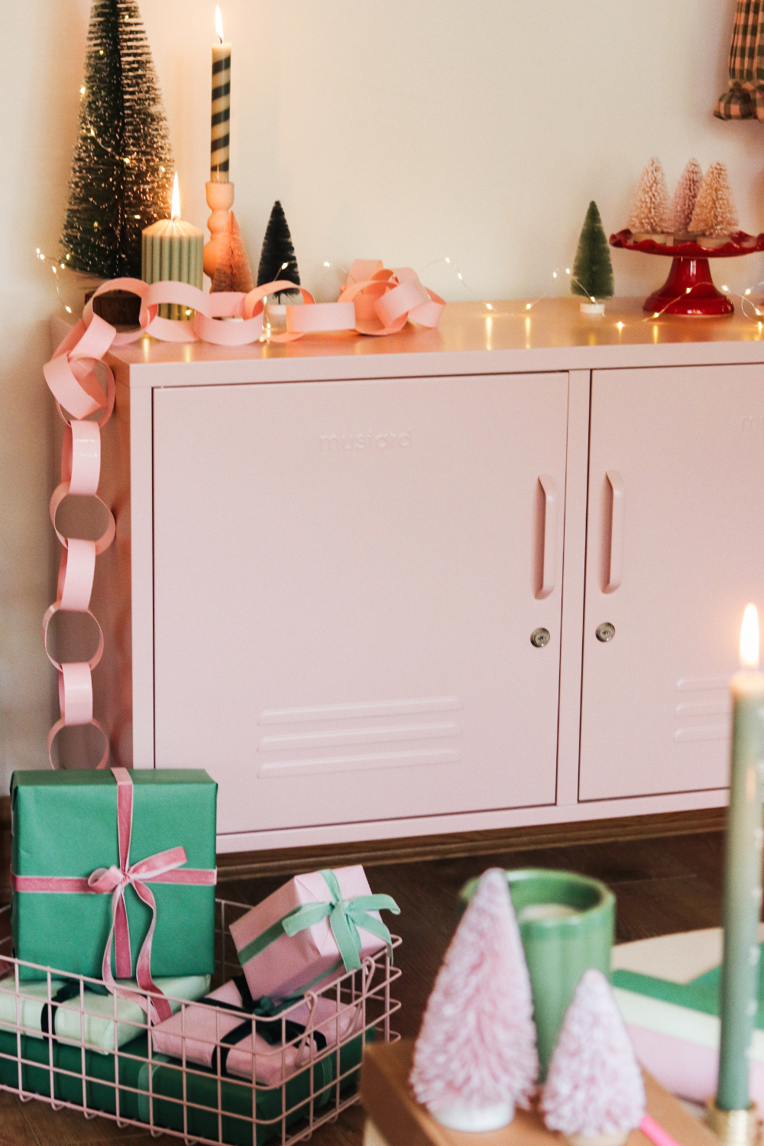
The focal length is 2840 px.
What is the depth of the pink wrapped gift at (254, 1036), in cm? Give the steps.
Opposite edges: (153, 1046), (361, 1007)
Physical span ≈ 23.0 cm
Span in pixels = √((361 - 153)² + (1046 - 1007)²) = 212 px
Depth = focal length × physical span / span in pixels = 2840 × 23.0 / 212 = 308.1 cm
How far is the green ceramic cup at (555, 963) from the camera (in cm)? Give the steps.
Opposite edges: (508, 870), (542, 1082)
Physical span ≈ 12.8 cm
Span in pixels = √((542 - 508)² + (1082 - 870)²) = 215 px
Depth = focal length × physical span / span in pixels = 2840 × 12.8 / 215 = 169.1 cm
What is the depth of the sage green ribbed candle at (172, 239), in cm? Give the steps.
Opposite edges: (175, 174), (175, 320)
Physical span ≈ 16.8 cm
Span in pixels = 320 - 174 = 146 px
Depth = focal length × physical span / span in pixels = 2840 × 16.8 / 146 = 326.8 cm
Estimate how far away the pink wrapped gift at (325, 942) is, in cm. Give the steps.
Opposite edges: (239, 960), (395, 902)
Physical span ≈ 18.2 cm
Span in pixels = √((395 - 239)² + (960 - 902)²) = 166 px
Depth = focal length × physical span / span in pixels = 2840 × 18.2 / 166 = 311.4 cm
